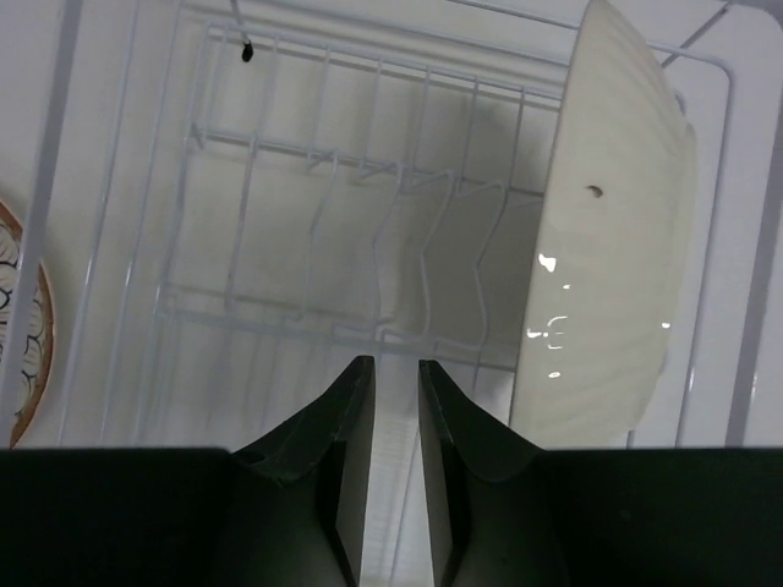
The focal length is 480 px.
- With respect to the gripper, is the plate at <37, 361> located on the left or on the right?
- left
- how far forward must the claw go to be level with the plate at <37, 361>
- 7.1 cm
